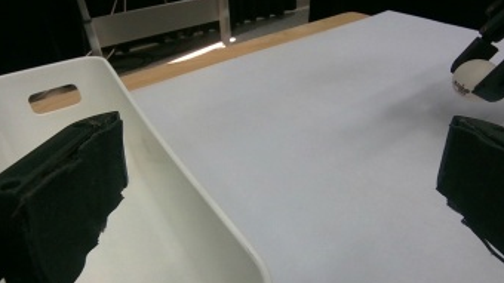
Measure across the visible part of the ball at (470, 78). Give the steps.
Real size ≈ 3.5 cm
Edge pixels: (464, 96), (477, 60)
Size in the image = sqrt((477 - 464)^2 + (96 - 60)^2) = 38 px
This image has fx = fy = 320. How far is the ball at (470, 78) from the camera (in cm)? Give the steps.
Distance from the camera = focal length * real size / size in the image = 320 * 3.5 / 38 = 29.5 cm
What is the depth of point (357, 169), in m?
0.29
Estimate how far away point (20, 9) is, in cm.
157.8
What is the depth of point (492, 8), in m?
0.31
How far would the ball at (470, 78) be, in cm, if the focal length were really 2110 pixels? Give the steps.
Distance from the camera = focal length * real size / size in the image = 2110 * 3.5 / 38 = 194.3 cm
